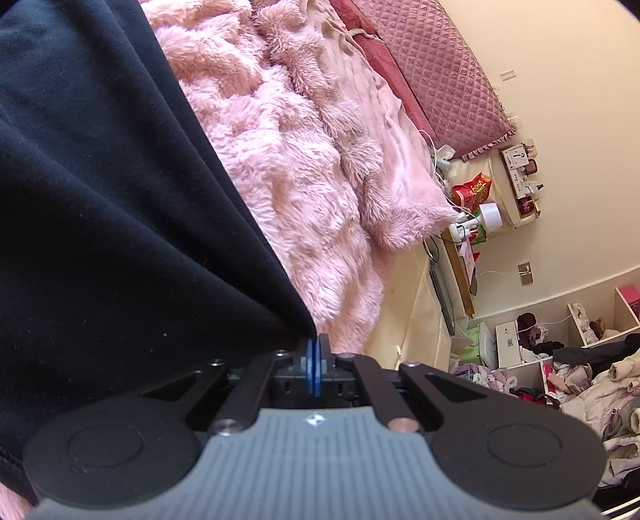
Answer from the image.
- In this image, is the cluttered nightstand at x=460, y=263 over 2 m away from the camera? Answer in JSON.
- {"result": false}
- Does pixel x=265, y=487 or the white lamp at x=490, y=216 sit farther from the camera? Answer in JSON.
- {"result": "white lamp at x=490, y=216"}
